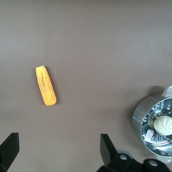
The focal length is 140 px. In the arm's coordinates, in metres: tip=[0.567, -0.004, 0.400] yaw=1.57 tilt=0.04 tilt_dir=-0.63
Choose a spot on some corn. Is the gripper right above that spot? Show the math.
Corn: at (46, 85)
Going straight down, the gripper lands at: (68, 86)
Offset right in the picture ≈ -0.083 m
Offset up in the picture ≈ 0.011 m
Picture right, in the arm's axes = (cos(yaw), sin(yaw)) = (cos(1.57), sin(1.57)) = (0.001, 1.000)
Picture up, in the arm's axes = (-sin(yaw), cos(yaw)) = (-1.000, 0.001)
Move = offset right * picture right + offset up * picture up = -0.083 * (0.001, 1.000) + 0.011 * (-1.000, 0.001) = (-0.011, -0.083) m
New position = tip + move = (0.567, -0.004) + (-0.011, -0.083) = (0.556, -0.087) m
Length of the move = sqrt((-0.011)^2 + (-0.083)^2) = 0.084 m
Lined up (within 0.02 m)? 0.084 >= 0.02, so no
